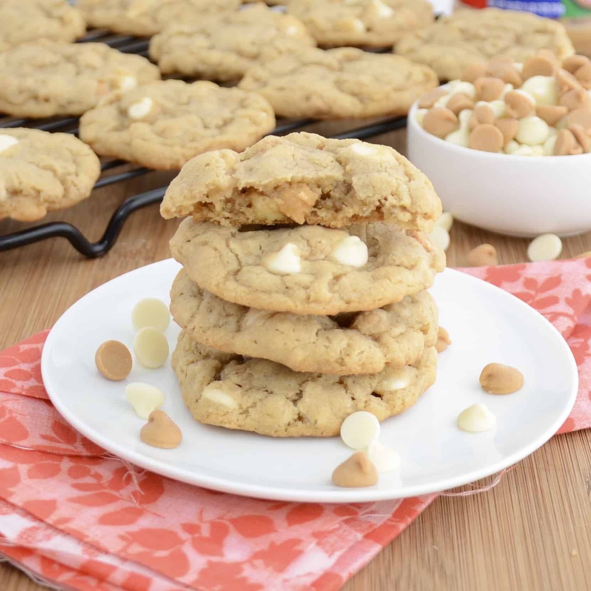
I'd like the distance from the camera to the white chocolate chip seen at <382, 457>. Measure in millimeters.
346 mm.
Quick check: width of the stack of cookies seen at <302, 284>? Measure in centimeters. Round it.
9 cm.
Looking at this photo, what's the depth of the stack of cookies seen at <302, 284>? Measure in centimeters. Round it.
35 cm.
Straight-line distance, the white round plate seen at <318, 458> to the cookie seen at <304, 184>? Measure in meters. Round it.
0.08 m.
